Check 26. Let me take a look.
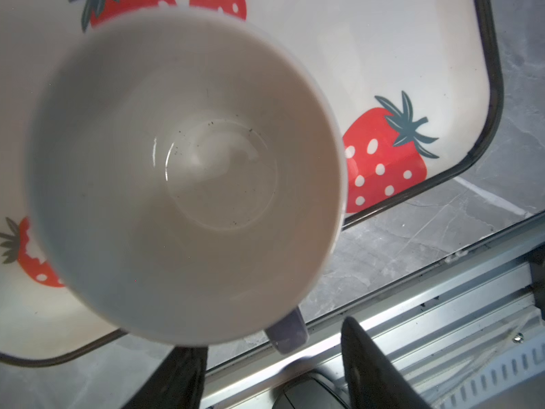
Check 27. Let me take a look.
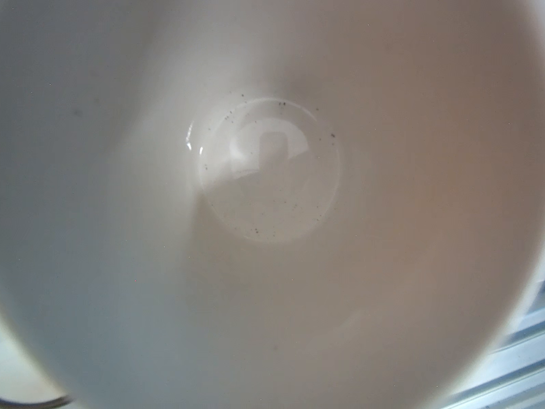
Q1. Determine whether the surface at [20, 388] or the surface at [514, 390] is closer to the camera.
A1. The surface at [20, 388] is nearer the lens.

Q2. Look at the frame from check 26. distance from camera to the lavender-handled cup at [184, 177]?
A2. Roughly 0.130 m.

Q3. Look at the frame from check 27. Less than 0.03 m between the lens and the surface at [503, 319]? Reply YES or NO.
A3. NO

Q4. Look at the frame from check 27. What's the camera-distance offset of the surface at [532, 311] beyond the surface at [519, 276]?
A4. It's 0.101 m farther away.

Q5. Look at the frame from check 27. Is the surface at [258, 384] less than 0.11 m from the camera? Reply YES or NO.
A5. YES

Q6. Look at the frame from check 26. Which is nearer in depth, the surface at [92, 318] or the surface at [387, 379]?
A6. The surface at [387, 379] is closer to the camera.

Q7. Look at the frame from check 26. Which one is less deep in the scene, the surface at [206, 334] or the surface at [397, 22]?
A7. The surface at [206, 334] is the nearer one.

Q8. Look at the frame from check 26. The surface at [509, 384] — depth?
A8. Depth: 0.215 m.

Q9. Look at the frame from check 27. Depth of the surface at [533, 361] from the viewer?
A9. That's 0.162 m.

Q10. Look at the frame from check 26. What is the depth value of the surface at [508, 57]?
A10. Maybe 0.159 m.

